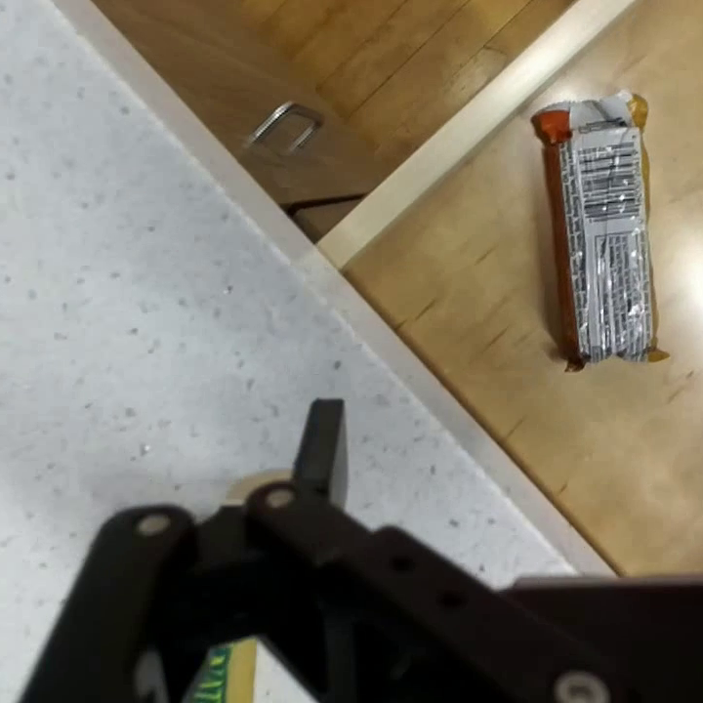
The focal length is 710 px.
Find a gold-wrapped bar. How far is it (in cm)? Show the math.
Pixel: (607, 234)
Endpoints: (586, 99), (621, 358)
Size in pixels = sqrt((621 - 586)^2 + (358 - 99)^2) = 261 px
Real size ≈ 11.7 cm
Depth = focal length * real size / size in pixels = 710 * 11.7 / 261 = 31.8 cm
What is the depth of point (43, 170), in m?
0.200
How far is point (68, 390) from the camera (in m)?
0.214
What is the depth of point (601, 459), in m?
0.361
